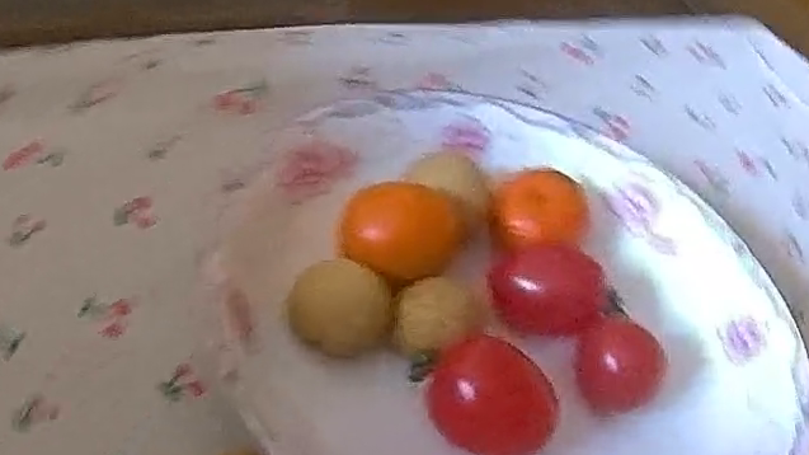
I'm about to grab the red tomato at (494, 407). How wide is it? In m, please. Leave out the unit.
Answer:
0.036
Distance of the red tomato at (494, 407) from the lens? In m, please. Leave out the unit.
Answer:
0.238
